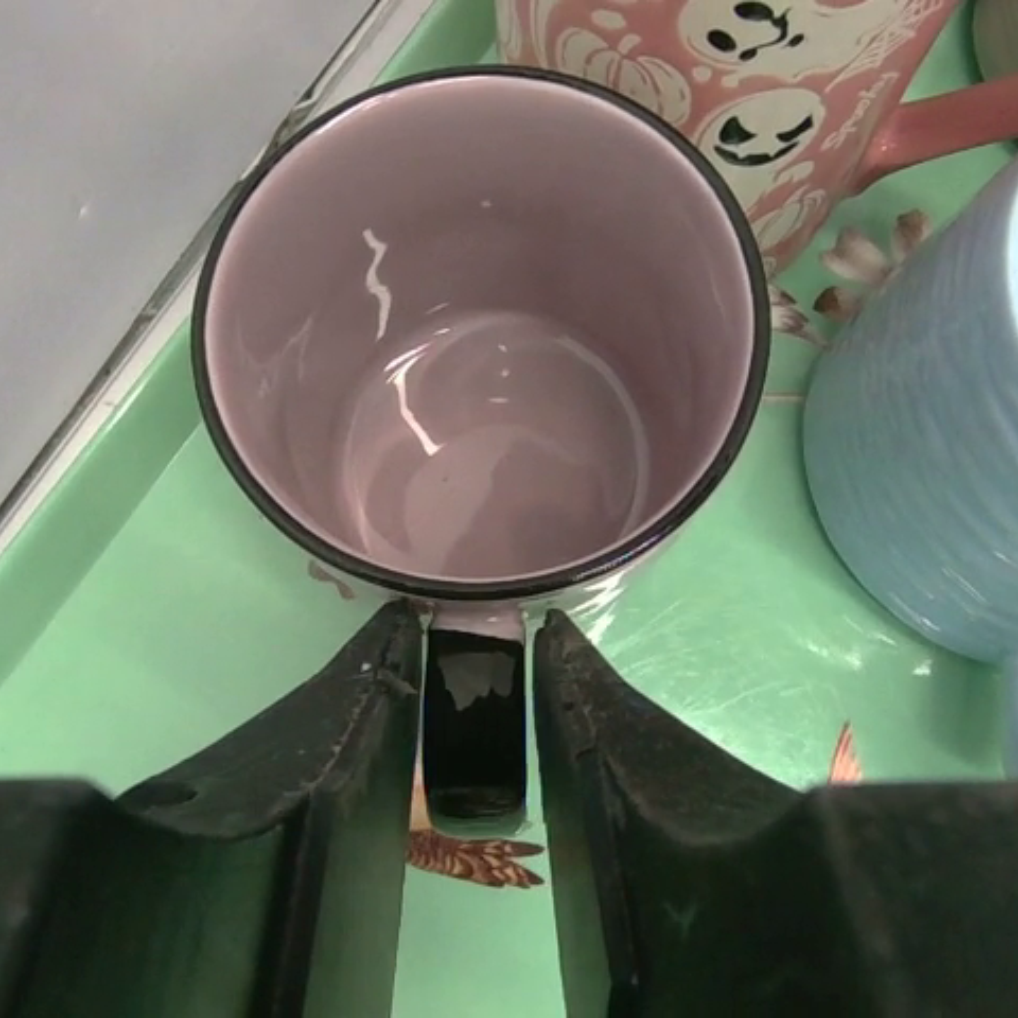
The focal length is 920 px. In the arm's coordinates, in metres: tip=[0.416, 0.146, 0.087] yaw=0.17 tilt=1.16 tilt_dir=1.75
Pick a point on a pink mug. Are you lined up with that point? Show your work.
Pink mug: pixel (777, 75)
Going straight down, the gripper lands at: (473, 627)
Offset right in the picture ≈ 0.049 m
Offset up in the picture ≈ 0.085 m
Picture right, in the arm's axes = (cos(yaw), sin(yaw)) = (cos(0.17), sin(0.17)) = (0.986, 0.169)
Picture up, in the arm's axes = (-sin(yaw), cos(yaw)) = (-0.169, 0.986)
Move = offset right × picture right + offset up × picture up = 0.049 × (0.986, 0.169) + 0.085 × (-0.169, 0.986) = (0.034, 0.092) m
New position = tip + move = (0.416, 0.146) + (0.034, 0.092) = (0.450, 0.238) m
Length of the move = √(0.034² + 0.092²) = 0.098 m
Lined up (within 0.02 m)? 0.098 ≥ 0.02, so no
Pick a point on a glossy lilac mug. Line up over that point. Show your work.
Glossy lilac mug: pixel (482, 306)
Going straight down, the gripper lands at: (473, 627)
Offset right in the picture ≈ 0.000 m
Offset up in the picture ≈ 0.067 m
Picture right, in the arm's axes = (cos(yaw), sin(yaw)) = (cos(0.17), sin(0.17)) = (0.986, 0.169)
Picture up, in the arm's axes = (-sin(yaw), cos(yaw)) = (-0.169, 0.986)
Move = offset right × picture right + offset up × picture up = 0.000 × (0.986, 0.169) + 0.067 × (-0.169, 0.986) = (-0.011, 0.066) m
New position = tip + move = (0.416, 0.146) + (-0.011, 0.066) = (0.405, 0.212) m
Length of the move = √((-0.011)² + 0.066²) = 0.067 m
Lined up before moving (within 0.02 m)? 0.067 ≥ 0.02, so no
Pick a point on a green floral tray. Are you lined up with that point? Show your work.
Green floral tray: pixel (151, 616)
Going straight down, the gripper lands at: (473, 627)
Offset right in the picture ≈ -0.080 m
Offset up in the picture ≈ 0.013 m
Picture right, in the arm's axes = (cos(yaw), sin(yaw)) = (cos(0.17), sin(0.17)) = (0.986, 0.169)
Picture up, in the arm's axes = (-sin(yaw), cos(yaw)) = (-0.169, 0.986)
Move = offset right × picture right + offset up × picture up = -0.080 × (0.986, 0.169) + 0.013 × (-0.169, 0.986) = (-0.081, -0.001) m
New position = tip + move = (0.416, 0.146) + (-0.081, -0.001) = (0.335, 0.145) m
Length of the move = √((-0.081)² + (-0.001)²) = 0.081 m
Lined up (within 0.02 m)? 0.081 ≥ 0.02, so no
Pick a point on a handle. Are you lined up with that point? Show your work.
Handle: pixel (1008, 107)
Going straight down, the gripper lands at: (473, 627)
Offset right in the picture ≈ 0.109 m
Offset up in the picture ≈ 0.109 m
Picture right, in the arm's axes = (cos(yaw), sin(yaw)) = (cos(0.17), sin(0.17)) = (0.986, 0.169)
Picture up, in the arm's axes = (-sin(yaw), cos(yaw)) = (-0.169, 0.986)
Move = offset right × picture right + offset up × picture up = 0.109 × (0.986, 0.169) + 0.109 × (-0.169, 0.986) = (0.089, 0.126) m
New position = tip + move = (0.416, 0.146) + (0.089, 0.126) = (0.505, 0.272) m
Length of the move = √(0.089² + 0.126²) = 0.154 m
Lined up (within 0.02 m)? 0.154 ≥ 0.02, so no
